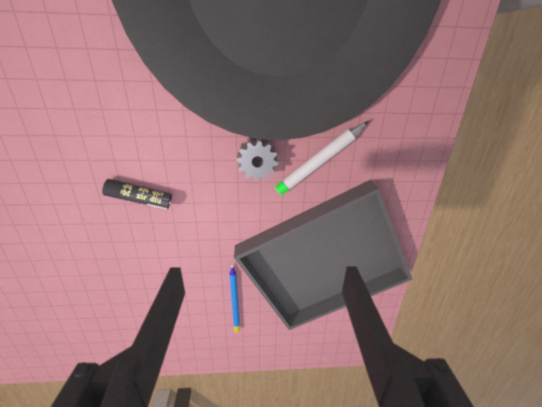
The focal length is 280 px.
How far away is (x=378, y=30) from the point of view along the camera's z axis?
241mm

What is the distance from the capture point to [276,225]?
0.334 meters

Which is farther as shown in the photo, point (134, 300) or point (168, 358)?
point (168, 358)

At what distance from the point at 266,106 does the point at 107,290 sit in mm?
310

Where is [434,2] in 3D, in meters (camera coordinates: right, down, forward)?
(0.135, -0.165, 0.229)

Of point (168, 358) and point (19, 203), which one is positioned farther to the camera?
point (168, 358)

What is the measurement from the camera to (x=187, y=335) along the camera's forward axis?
412 millimetres

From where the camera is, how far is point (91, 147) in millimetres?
279

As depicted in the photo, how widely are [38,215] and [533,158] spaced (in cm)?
162.3

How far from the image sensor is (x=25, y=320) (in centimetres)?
37.8

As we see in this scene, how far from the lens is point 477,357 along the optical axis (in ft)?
5.876

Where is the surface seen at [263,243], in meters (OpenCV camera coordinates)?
(-0.008, 0.046, 0.316)

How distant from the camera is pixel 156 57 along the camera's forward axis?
0.769 feet

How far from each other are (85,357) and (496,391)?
2.707 m

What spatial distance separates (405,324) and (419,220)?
60.55 inches

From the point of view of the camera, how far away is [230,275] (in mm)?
355
